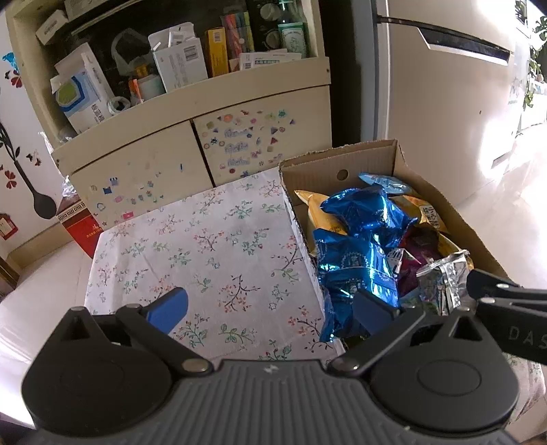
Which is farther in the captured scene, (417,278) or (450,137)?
(450,137)

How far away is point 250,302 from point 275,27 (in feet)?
1.610

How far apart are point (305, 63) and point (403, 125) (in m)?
0.219

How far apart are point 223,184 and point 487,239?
0.827 metres

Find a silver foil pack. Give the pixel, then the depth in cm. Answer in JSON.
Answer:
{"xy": [444, 277], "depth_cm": 18.7}

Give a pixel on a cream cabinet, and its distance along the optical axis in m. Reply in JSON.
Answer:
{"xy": [191, 137], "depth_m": 0.411}

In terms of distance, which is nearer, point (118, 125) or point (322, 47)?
point (118, 125)

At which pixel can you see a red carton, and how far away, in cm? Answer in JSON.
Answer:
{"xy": [80, 226], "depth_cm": 60.4}

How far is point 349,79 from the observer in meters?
0.466

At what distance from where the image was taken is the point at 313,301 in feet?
0.924

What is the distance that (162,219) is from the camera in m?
0.452

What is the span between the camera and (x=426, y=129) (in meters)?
0.433

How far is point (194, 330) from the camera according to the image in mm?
281

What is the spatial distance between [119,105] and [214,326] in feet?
1.295

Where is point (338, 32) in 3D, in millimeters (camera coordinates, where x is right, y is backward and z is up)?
(145, -405, 419)

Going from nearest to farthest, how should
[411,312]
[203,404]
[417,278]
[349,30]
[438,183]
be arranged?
[203,404] → [411,312] → [417,278] → [349,30] → [438,183]

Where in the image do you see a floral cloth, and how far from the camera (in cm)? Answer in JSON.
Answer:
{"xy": [212, 246], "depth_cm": 37.2}

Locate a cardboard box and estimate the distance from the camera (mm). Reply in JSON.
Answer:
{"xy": [444, 209], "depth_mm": 270}

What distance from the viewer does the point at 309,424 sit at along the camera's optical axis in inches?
1.59

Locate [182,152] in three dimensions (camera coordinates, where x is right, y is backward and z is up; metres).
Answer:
(-0.158, -0.423, 0.138)

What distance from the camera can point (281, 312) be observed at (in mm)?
280

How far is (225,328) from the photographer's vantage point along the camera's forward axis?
0.278m
